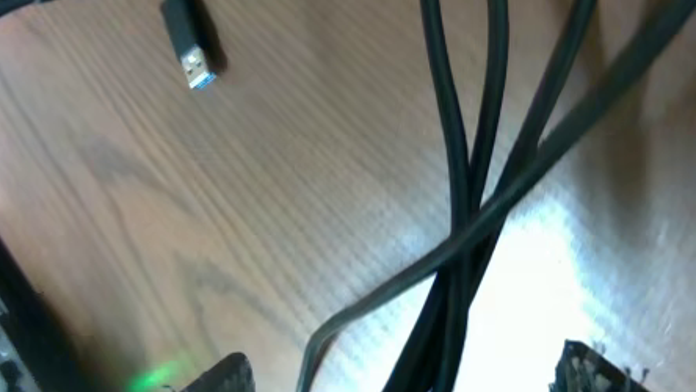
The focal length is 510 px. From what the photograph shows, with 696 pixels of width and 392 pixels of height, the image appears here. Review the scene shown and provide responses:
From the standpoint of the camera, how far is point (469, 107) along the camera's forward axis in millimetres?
148

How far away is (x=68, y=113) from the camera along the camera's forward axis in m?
0.311

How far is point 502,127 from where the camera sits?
14.3cm

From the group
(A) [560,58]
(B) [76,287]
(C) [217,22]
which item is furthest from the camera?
(B) [76,287]

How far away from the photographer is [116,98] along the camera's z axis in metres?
0.273

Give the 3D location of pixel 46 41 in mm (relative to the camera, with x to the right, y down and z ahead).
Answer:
(-172, -89, 309)

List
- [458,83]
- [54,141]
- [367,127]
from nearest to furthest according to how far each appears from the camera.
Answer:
[458,83] → [367,127] → [54,141]

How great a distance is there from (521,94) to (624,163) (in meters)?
0.033

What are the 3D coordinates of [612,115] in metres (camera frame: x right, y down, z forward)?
(0.067, -0.020, 0.124)

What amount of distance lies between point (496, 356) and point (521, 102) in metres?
0.080

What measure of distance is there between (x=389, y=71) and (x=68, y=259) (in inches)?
11.43

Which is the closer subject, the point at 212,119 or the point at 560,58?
the point at 560,58

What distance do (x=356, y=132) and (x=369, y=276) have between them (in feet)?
0.172

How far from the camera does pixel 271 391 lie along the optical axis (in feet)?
0.786

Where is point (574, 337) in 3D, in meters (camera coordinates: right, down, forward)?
(0.066, 0.041, 0.141)

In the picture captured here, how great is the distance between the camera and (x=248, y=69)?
0.206m

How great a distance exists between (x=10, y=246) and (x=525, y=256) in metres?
0.422

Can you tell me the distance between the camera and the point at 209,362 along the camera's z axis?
0.270 meters

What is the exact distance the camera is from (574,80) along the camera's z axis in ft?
0.421

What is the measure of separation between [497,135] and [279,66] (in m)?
0.090

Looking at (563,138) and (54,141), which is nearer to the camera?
(563,138)

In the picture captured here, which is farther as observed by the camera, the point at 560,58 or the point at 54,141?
the point at 54,141

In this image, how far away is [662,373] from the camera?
0.127m
